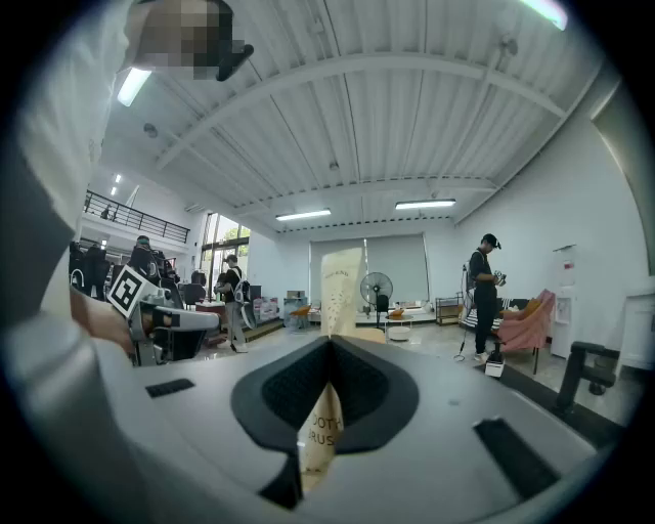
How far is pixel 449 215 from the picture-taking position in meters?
3.706

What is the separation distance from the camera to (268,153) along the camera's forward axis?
182.4 centimetres

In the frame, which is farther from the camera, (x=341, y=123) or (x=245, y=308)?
(x=245, y=308)

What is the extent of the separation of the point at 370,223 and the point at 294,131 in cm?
342.8

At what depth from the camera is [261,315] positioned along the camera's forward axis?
3973mm

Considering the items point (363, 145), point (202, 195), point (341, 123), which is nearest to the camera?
point (341, 123)

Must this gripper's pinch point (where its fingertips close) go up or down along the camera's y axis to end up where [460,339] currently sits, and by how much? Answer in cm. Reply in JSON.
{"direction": "down", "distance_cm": 150.1}

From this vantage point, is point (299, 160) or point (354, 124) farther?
point (299, 160)

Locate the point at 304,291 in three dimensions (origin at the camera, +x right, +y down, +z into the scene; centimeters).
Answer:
(-73.4, 107.3, 464.1)

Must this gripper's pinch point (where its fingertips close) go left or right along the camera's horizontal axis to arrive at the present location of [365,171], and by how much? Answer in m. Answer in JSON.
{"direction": "right", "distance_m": 0.617}

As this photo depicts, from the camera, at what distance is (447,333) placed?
258.9 cm

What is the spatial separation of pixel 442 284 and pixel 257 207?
5111mm

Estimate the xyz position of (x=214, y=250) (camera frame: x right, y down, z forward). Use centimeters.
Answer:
(-519.5, -28.5, 607.5)

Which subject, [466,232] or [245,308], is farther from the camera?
[466,232]

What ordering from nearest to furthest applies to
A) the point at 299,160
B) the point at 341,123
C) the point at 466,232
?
the point at 341,123, the point at 299,160, the point at 466,232

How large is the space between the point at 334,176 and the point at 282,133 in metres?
1.110

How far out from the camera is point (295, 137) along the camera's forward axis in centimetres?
162.3

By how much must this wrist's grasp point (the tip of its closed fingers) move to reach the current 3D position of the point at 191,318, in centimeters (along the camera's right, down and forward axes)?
(-19.4, 3.9, 6.7)

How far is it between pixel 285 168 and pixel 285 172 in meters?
0.098

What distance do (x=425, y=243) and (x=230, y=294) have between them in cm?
484.8

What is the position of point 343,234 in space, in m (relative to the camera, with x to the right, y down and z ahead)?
(0.460, -0.659, 4.622)

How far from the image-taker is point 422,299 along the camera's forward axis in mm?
3971

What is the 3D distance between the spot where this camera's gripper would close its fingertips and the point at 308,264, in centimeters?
470.3

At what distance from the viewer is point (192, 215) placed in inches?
238.16

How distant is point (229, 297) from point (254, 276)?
316.4 cm

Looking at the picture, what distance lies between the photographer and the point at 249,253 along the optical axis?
5.397 m

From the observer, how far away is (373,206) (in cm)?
344.7
